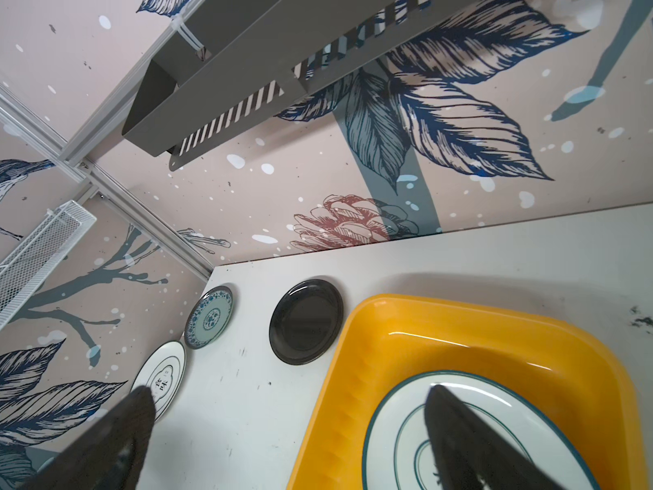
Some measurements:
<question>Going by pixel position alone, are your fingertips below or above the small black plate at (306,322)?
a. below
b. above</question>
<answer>a</answer>
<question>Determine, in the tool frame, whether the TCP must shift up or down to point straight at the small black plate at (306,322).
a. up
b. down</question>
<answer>b</answer>
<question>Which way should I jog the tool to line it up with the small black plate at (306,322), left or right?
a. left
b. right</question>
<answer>b</answer>
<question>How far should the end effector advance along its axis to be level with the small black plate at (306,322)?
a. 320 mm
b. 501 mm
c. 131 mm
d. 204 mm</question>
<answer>a</answer>
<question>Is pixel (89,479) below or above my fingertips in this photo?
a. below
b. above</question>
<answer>a</answer>
